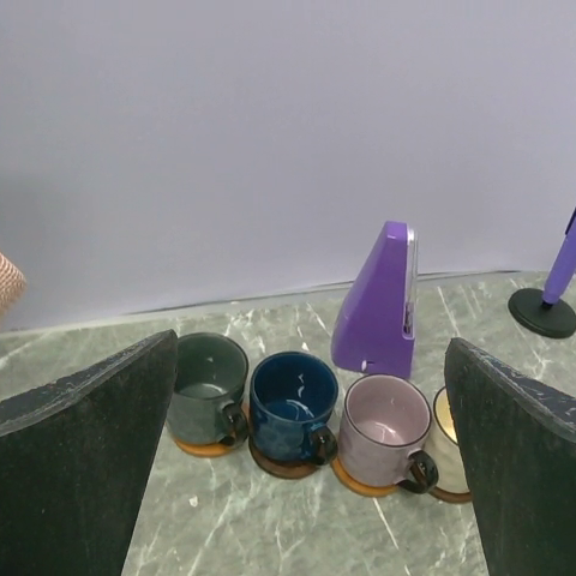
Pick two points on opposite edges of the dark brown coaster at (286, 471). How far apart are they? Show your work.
Actual span ≈ 6.6 cm
Opposite edges: (250, 452), (306, 476)
Span in pixels = √((306 − 250)² + (476 − 452)²) = 61 px
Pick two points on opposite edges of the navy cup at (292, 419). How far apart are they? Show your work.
Actual span ≈ 11.5 cm
Opposite edges: (292, 462), (294, 351)
Span in pixels = √((294 − 292)² + (462 − 351)²) = 111 px
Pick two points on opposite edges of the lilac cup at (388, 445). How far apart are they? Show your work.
Actual span ≈ 11.1 cm
Opposite edges: (388, 376), (388, 485)
Span in pixels = 485 − 376 = 109 px
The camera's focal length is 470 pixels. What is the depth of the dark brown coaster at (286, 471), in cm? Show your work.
Depth = focal length × actual span / span in pixels = 470 × 6.6 / 61 = 50.9 cm
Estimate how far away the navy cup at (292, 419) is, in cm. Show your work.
Depth = focal length × actual span / span in pixels = 470 × 11.5 / 111 = 48.7 cm
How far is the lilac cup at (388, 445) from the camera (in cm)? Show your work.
Depth = focal length × actual span / span in pixels = 470 × 11.1 / 109 = 47.9 cm
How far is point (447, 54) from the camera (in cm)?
58.4
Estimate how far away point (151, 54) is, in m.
0.475
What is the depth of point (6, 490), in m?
0.072
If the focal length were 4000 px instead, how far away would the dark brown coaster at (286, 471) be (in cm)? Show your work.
Depth = focal length × actual span / span in pixels = 4000 × 6.6 / 61 = 432.8 cm
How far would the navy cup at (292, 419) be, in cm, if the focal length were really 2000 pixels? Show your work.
Depth = focal length × actual span / span in pixels = 2000 × 11.5 / 111 = 207.2 cm
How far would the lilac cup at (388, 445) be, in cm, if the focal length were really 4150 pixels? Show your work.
Depth = focal length × actual span / span in pixels = 4150 × 11.1 / 109 = 422.6 cm
